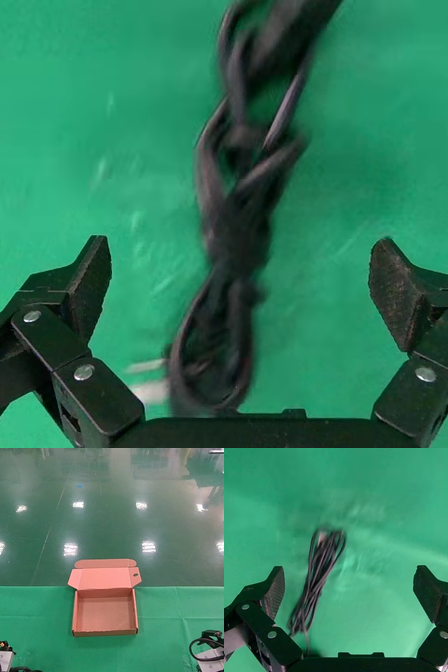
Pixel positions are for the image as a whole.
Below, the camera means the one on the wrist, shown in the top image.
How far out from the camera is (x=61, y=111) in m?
0.198

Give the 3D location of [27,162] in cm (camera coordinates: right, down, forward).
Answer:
(-10.1, -3.1, 20.5)

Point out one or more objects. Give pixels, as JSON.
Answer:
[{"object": "power cord", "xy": [234, 234]}]

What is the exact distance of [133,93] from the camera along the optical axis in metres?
0.194

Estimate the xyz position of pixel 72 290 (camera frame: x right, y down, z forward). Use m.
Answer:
(-0.046, 0.020, 0.122)

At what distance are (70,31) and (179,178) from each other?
0.086 m

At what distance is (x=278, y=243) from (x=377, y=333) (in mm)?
71

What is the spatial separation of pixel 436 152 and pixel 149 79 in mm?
139

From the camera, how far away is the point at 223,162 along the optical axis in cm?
18.3

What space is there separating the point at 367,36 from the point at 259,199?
0.087m

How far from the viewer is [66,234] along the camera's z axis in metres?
0.211

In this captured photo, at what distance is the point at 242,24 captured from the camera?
0.180 metres

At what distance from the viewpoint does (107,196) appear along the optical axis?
205 millimetres

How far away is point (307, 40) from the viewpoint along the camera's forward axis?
0.176 metres

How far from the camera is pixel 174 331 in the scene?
21.7 cm
